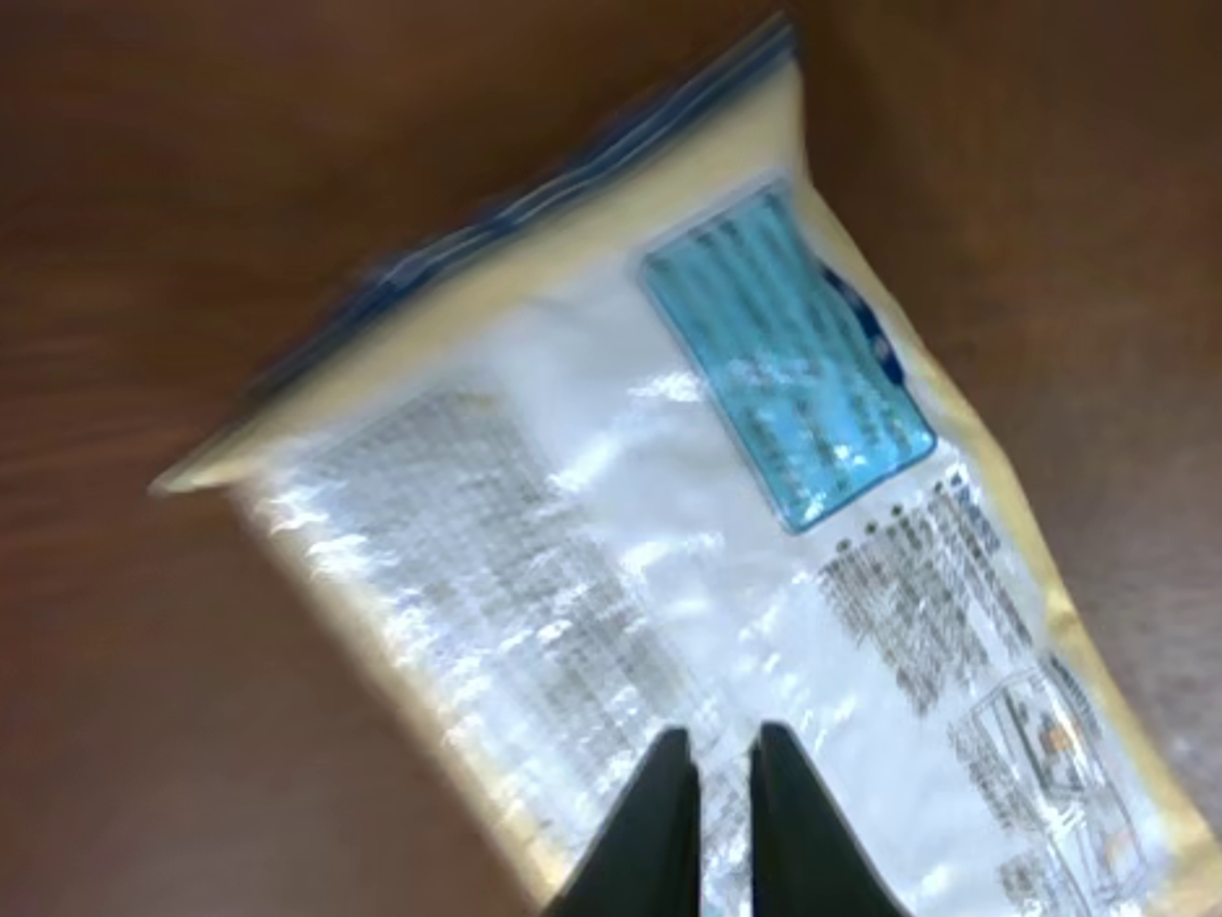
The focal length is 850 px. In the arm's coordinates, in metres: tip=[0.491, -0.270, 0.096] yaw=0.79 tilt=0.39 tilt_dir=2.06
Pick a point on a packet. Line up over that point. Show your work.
Packet: pixel (676, 522)
Where the gripper would land: (681, 604)
Error right in the picture ≈ -0.001 m
Error up in the picture ≈ 0.017 m
Picture right, in the arm's axes = (cos(yaw), sin(yaw)) = (cos(0.79), sin(0.79)) = (0.704, 0.710)
Picture up, in the arm's axes = (-sin(yaw), cos(yaw)) = (-0.710, 0.704)
Move = error right * picture right + error up * picture up = -0.001 * (0.704, 0.710) + 0.017 * (-0.710, 0.704) = (-0.013, 0.011) m
Target = tip + move = (0.491, -0.270) + (-0.013, 0.011) = (0.478, -0.259) m
Distance to move = sqrt((-0.013)^2 + 0.011^2) = 0.017 m
Lined up before moving (within 0.02 m)? 0.017 < 0.02, so yes
